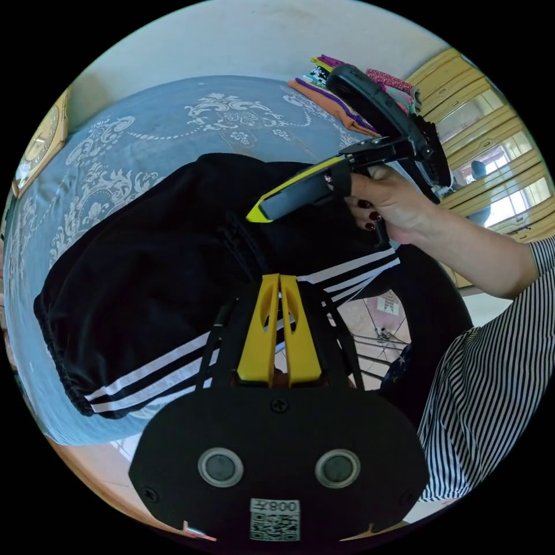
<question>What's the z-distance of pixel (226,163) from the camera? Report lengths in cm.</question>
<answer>34.2</answer>
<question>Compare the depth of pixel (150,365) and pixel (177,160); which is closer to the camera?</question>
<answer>pixel (150,365)</answer>
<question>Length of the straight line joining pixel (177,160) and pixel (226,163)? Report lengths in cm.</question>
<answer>16.9</answer>
